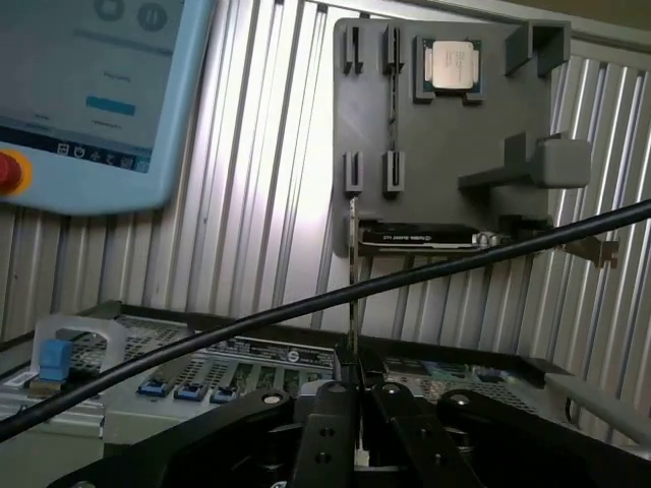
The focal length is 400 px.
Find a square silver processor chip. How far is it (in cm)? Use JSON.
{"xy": [451, 60], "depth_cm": 35.5}
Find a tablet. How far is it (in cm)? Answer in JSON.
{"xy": [100, 76], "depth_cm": 32.1}
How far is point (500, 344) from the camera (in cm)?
39.4
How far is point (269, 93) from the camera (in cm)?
36.7
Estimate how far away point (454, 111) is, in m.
0.37
